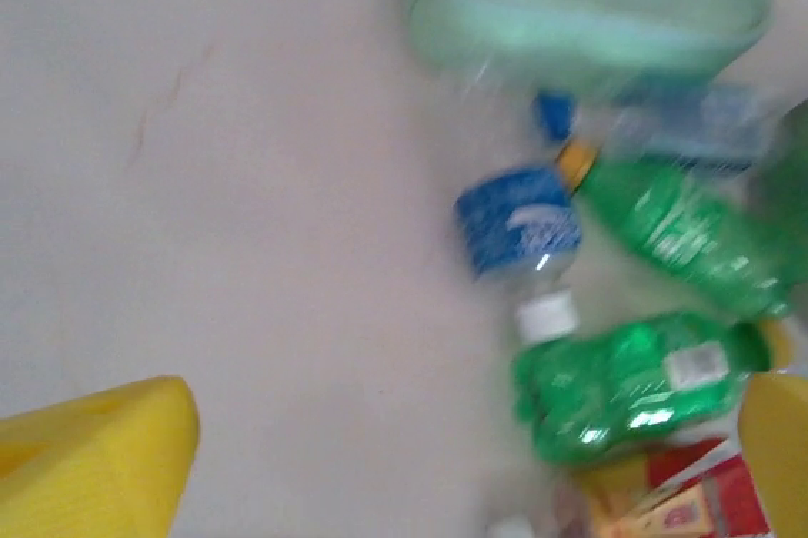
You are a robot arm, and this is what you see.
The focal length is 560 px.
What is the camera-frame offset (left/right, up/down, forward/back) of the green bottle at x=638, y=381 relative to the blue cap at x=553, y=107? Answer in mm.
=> right 31 / down 146 / back 66
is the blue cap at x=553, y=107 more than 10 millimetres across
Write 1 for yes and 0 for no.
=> 1
